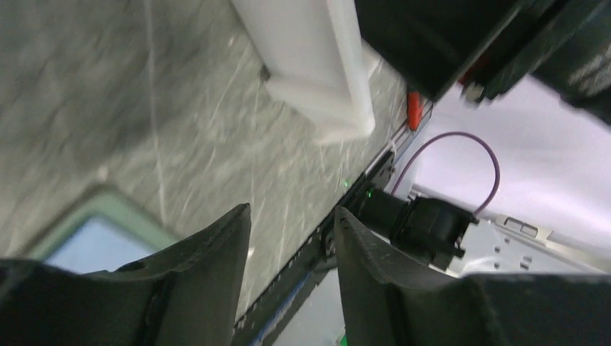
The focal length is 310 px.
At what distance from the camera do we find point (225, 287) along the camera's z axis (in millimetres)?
103

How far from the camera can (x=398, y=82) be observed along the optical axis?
0.427 metres

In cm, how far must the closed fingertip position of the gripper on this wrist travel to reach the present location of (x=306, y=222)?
21.2

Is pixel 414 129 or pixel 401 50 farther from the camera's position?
pixel 414 129

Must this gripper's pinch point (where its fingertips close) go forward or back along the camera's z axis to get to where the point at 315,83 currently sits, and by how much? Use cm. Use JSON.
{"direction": "forward", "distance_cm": 3.1}

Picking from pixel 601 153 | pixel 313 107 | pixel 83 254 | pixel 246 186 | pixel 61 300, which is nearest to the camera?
pixel 61 300

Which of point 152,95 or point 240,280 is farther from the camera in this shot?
point 152,95

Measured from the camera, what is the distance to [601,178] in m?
0.514

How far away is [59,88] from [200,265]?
100 millimetres

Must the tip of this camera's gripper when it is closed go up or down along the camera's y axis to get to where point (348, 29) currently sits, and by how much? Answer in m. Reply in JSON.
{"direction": "up", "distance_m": 0.078}

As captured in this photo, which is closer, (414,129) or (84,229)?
(84,229)

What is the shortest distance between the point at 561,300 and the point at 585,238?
775 millimetres

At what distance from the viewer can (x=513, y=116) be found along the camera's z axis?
1.769ft

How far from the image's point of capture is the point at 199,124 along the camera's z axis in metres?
0.183

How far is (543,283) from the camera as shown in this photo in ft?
0.109

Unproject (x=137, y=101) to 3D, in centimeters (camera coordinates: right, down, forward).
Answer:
(-8.0, -3.5, 14.9)

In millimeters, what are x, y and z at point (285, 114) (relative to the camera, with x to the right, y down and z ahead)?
(-15, -48, 247)

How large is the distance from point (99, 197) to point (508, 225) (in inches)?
30.55

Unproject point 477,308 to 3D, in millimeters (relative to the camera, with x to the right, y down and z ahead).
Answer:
(19, 15, 34)

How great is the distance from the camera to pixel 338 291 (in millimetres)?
571

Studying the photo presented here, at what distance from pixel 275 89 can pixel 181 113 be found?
68mm

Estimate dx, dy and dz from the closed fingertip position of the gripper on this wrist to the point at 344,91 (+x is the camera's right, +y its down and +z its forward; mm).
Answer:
(27, -61, 14)

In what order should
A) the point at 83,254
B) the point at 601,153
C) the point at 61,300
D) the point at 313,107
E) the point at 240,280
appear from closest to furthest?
the point at 61,300
the point at 240,280
the point at 83,254
the point at 313,107
the point at 601,153

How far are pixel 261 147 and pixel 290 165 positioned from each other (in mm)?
50

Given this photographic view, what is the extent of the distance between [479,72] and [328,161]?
0.200 meters

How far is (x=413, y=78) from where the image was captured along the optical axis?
6.09 inches

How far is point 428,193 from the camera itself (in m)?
0.773
